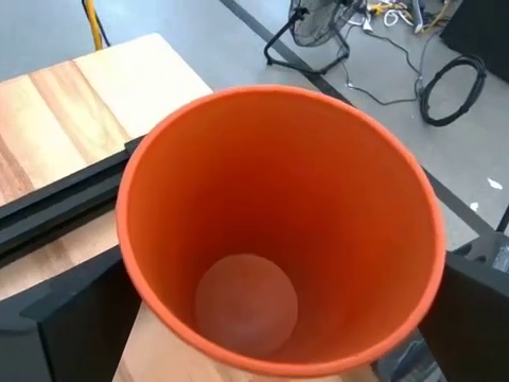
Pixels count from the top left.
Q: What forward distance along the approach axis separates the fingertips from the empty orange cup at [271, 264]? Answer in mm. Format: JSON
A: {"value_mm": 45}
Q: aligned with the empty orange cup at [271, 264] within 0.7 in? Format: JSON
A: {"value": false}
